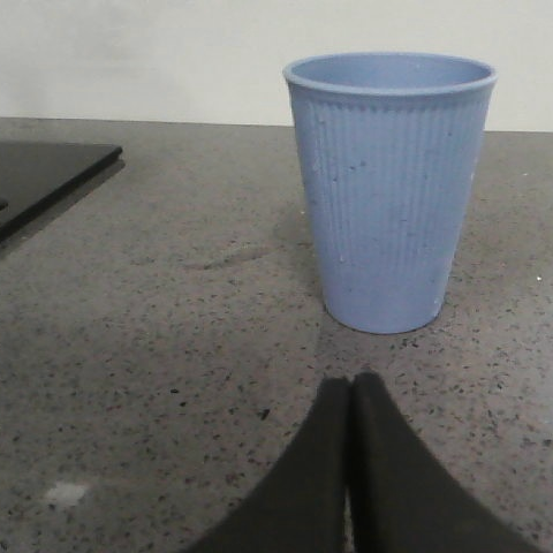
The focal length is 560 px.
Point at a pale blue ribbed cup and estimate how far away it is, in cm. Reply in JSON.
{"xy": [388, 190], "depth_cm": 20.8}
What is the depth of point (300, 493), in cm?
7.3
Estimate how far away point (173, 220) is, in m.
0.360
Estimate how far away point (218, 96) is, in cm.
54.4
